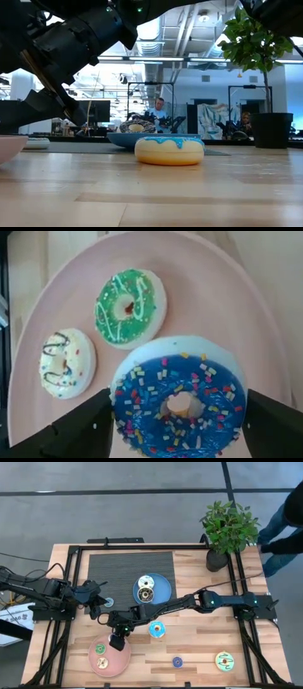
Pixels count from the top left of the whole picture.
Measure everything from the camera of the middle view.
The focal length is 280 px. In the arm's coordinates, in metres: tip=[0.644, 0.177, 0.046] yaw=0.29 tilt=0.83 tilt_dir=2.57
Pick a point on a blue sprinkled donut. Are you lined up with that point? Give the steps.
Blue sprinkled donut: pixel (179, 399)
Going straight down, the gripper lands at: (177, 399)
Error right in the image ≈ 0.007 m
Error up in the image ≈ -0.001 m
Image right, in the arm's axes = (cos(yaw), sin(yaw)) = (cos(0.29), sin(0.29)) = (0.958, 0.286)
Image up, in the arm's axes = (-sin(yaw), cos(yaw)) = (-0.286, 0.958)
Move = error right × image right + error up × image up = 0.007 × (0.958, 0.286) + (-0.001) × (-0.286, 0.958) = (0.007, 0.001) m
New position = tip + move = (0.644, 0.177) + (0.007, 0.001) = (0.651, 0.178) m
Distance to move = √(0.007² + 0.001²) = 0.007 m
Lined up (within 0.02 m)? 0.007 < 0.02, so yes
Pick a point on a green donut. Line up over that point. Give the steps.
Green donut: pixel (130, 307)
Going straight down, the gripper lands at: (177, 399)
Error right in the image ≈ -0.043 m
Error up in the image ≈ 0.056 m
Image right, in the arm's axes = (cos(yaw), sin(yaw)) = (cos(0.29), sin(0.29)) = (0.958, 0.286)
Image up, in the arm's axes = (-sin(yaw), cos(yaw)) = (-0.286, 0.958)
Move = error right × image right + error up × image up = -0.043 × (0.958, 0.286) + 0.056 × (-0.286, 0.958) = (-0.057, 0.041) m
New position = tip + move = (0.644, 0.177) + (-0.057, 0.041) = (0.587, 0.218) m
Distance to move = √((-0.057)² + 0.041²) = 0.070 m
Already lined up (within 0.02 m)? 0.070 ≥ 0.02, so no
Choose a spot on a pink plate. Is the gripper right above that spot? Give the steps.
Pink plate: pixel (251, 332)
Going straight down, the gripper lands at: (177, 399)
Error right in the image ≈ 0.024 m
Error up in the image ≈ 0.029 m
Image right, in the arm's axes = (cos(yaw), sin(yaw)) = (cos(0.29), sin(0.29)) = (0.958, 0.286)
Image up, in the arm's axes = (-sin(yaw), cos(yaw)) = (-0.286, 0.958)
Move = error right × image right + error up × image up = 0.024 × (0.958, 0.286) + 0.029 × (-0.286, 0.958) = (0.015, 0.035) m
New position = tip + move = (0.644, 0.177) + (0.015, 0.035) = (0.659, 0.212) m
Distance to move = √(0.015² + 0.035²) = 0.038 m
Lined up (within 0.02 m)? 0.038 ≥ 0.02, so no
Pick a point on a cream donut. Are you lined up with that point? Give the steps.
Cream donut: pixel (65, 363)
Going straight down, the gripper lands at: (177, 399)
Error right in the image ≈ -0.097 m
Error up in the image ≈ 0.029 m
Image right, in the arm's axes = (cos(yaw), sin(yaw)) = (cos(0.29), sin(0.29)) = (0.958, 0.286)
Image up, in the arm's axes = (-sin(yaw), cos(yaw)) = (-0.286, 0.958)
Move = error right × image right + error up × image up = -0.097 × (0.958, 0.286) + 0.029 × (-0.286, 0.958) = (-0.101, 0.000) m
New position = tip + move = (0.644, 0.177) + (-0.101, 0.000) = (0.543, 0.177) m
Distance to move = √((-0.101)² + 0.000²) = 0.101 m
Lined up (within 0.02 m)? 0.101 ≥ 0.02, so no
